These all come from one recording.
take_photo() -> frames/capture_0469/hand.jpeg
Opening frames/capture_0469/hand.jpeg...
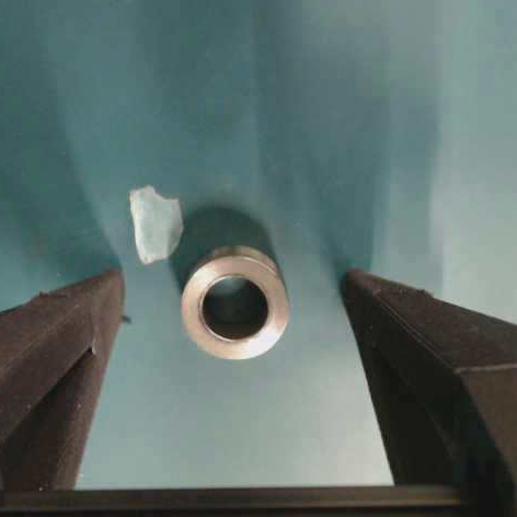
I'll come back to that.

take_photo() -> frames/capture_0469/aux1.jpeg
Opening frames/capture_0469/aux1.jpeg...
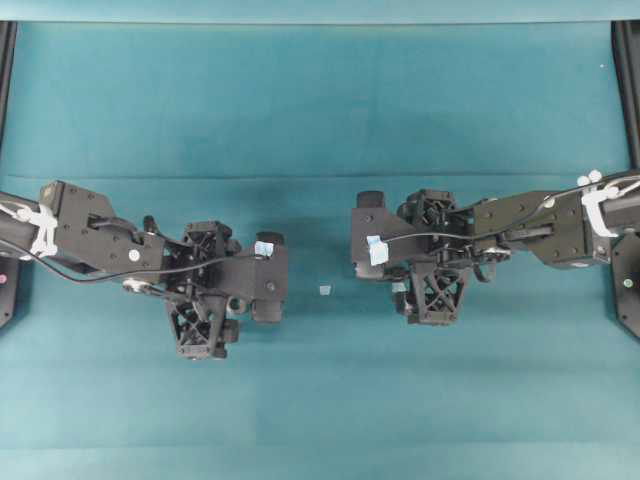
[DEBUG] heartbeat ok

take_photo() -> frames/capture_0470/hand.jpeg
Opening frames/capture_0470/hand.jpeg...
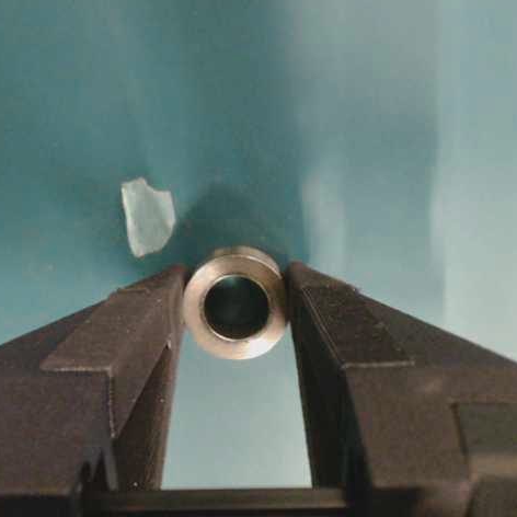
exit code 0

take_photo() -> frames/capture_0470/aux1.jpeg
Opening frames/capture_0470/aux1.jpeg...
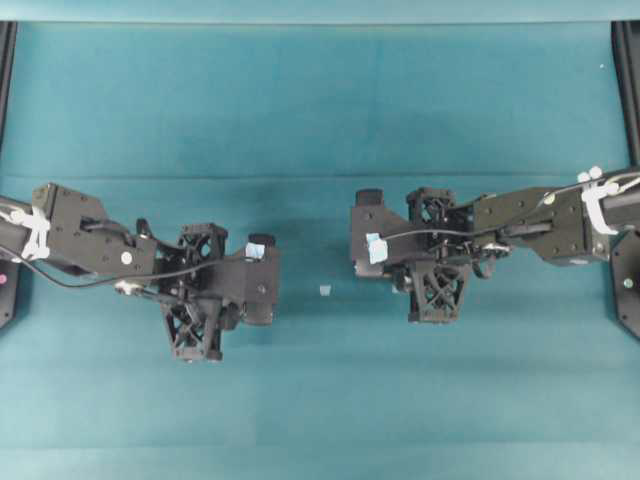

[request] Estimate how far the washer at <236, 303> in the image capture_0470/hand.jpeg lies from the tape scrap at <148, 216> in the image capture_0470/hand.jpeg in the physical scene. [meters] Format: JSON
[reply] {"value_m": 0.032}
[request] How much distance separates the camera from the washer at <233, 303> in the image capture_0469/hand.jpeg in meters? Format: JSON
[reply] {"value_m": 0.170}
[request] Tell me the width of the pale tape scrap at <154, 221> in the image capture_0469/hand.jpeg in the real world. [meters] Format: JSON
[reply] {"value_m": 0.012}
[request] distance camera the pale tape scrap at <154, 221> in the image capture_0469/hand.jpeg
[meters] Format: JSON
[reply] {"value_m": 0.168}
